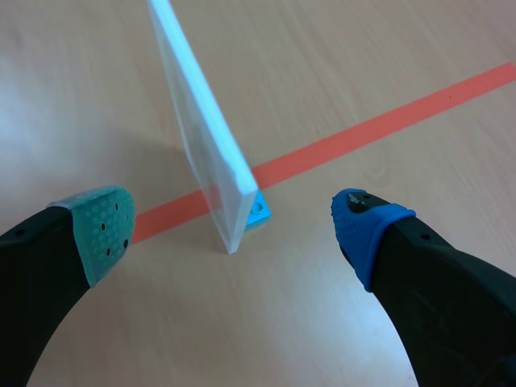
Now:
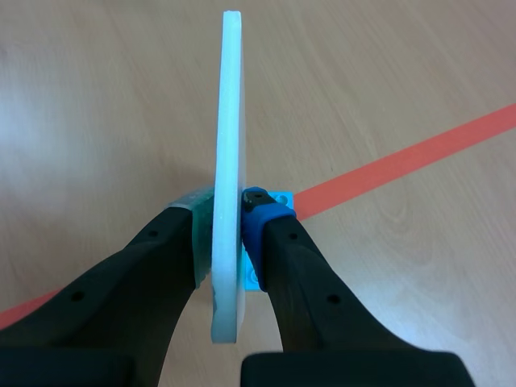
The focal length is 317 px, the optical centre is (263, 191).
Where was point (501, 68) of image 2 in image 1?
[476, 39]
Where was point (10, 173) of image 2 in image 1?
[30, 143]
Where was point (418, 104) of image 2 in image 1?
[397, 73]
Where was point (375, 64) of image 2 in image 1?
[357, 38]
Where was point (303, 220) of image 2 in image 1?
[289, 178]
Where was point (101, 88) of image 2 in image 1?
[107, 67]
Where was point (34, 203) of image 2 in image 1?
[51, 168]
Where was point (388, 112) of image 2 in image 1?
[369, 81]
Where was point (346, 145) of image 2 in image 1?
[330, 111]
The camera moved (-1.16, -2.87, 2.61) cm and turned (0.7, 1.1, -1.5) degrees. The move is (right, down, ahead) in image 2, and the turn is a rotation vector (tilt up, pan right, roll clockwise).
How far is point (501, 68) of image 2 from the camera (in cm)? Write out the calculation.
Same point in image 1: (476, 39)
Lens distortion: small
With the camera's turn undone = (476, 39) rotated by (-0.7, -1.1, 1.5) degrees = (470, 51)
Shift in x = 470 − 501 = -31 px
Pixels from centre = 470 − 263 = 207 px
Depth = (focal length × move right − pixels from centre × move ahead) ÷ shift = (317 × (-1.16) − 207 × 2.61) ÷ (-31) = (-367.72 − 540.27) ÷ (-31) = -907.99 ÷ (-31) = 29.3 cm
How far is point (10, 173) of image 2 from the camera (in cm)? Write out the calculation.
Same point in image 1: (30, 143)
Lens distortion: small
With the camera's turn undone = (30, 143) rotated by (-0.7, -1.1, 1.5) degrees = (22, 140)
Shift in y = 140 − 173 = -33 px
Pixels from centre = 140 − 191 = -51 px
Depth = (focal length × move down − pixels from centre × move ahead) ÷ shift = (317 × (-2.87) − (-51) × 2.61) ÷ (-33) = (-909.79 − (-133.11)) ÷ (-33) = -776.68 ÷ (-33) = 23.5 cm
